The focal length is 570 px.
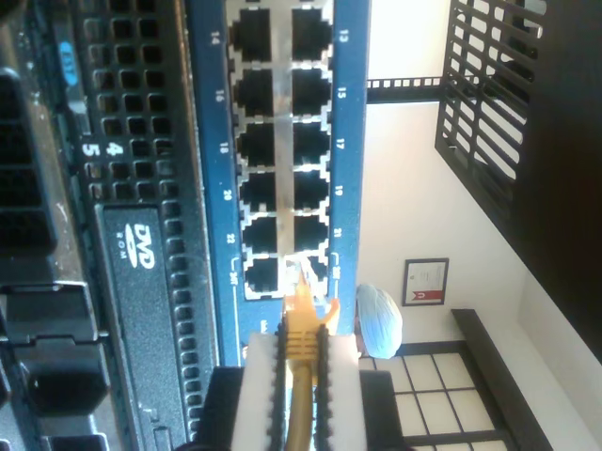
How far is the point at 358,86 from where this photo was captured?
14.9 centimetres

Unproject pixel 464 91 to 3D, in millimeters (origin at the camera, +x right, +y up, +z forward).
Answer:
(143, 121, 527)

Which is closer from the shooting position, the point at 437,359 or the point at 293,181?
the point at 293,181

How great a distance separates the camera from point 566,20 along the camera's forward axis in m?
0.338

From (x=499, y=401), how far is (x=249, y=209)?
13.760 ft

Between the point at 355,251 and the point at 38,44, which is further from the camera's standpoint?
the point at 355,251

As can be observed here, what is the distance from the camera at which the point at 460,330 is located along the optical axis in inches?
177.99

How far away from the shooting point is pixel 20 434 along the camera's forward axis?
17.3 cm

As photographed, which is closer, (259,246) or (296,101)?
(296,101)

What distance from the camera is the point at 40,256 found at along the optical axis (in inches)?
5.69

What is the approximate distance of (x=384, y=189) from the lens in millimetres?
3614

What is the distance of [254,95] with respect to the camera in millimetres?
148

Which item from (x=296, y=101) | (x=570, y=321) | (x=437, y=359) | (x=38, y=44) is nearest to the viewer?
(x=38, y=44)

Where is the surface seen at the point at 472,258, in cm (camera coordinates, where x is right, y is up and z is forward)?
(118.2, -25.4, 412.2)

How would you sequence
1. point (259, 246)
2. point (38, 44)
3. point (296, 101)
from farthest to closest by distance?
point (259, 246)
point (296, 101)
point (38, 44)

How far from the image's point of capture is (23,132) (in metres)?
0.131

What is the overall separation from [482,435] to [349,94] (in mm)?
4112

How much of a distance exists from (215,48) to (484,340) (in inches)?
178.17

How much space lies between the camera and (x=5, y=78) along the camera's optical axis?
0.125 m

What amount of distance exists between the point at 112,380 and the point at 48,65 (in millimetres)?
94

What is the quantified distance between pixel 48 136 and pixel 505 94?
0.368 metres

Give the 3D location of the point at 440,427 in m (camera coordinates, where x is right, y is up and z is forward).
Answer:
(0.897, -1.378, 3.898)

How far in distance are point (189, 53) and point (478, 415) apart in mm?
4224
